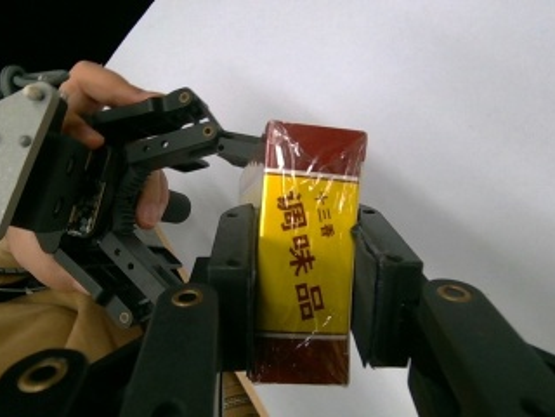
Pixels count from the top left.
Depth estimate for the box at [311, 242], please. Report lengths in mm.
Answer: ~90 millimetres.
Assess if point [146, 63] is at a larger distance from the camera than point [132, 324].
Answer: Yes.
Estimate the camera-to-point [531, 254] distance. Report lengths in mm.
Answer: ~205 millimetres.
